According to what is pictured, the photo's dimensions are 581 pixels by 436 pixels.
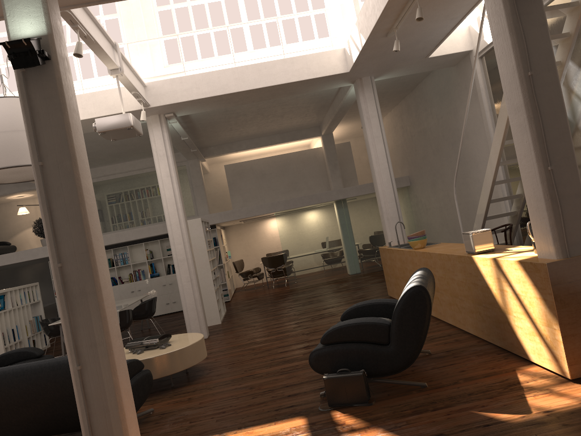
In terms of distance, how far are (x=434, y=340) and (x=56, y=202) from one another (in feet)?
17.5

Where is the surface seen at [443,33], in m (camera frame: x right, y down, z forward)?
(2.86, -3.44, 9.37)

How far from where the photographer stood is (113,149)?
589 inches

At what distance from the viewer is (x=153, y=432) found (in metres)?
5.75

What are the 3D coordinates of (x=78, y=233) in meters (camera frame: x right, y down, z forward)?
(-1.96, 0.14, 4.64)

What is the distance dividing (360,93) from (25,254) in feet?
38.6

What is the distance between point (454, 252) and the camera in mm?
7415

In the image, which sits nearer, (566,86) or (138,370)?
(138,370)

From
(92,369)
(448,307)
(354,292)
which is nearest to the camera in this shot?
(92,369)

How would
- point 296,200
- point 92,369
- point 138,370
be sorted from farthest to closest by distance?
point 296,200 > point 138,370 > point 92,369

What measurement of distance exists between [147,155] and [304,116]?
5.48 metres

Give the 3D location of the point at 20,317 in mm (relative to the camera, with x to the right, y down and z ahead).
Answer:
(-6779, 2502, 12643)

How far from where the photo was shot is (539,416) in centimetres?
428

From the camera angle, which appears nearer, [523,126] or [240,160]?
[523,126]

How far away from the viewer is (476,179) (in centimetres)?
1194

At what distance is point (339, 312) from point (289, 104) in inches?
236

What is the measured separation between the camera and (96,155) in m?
15.3

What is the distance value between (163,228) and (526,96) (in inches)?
519

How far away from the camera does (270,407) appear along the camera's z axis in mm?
5817

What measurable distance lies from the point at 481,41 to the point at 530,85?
606 cm

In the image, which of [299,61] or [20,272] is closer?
[299,61]

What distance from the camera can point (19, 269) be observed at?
20.7m

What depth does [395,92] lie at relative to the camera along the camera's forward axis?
14890mm
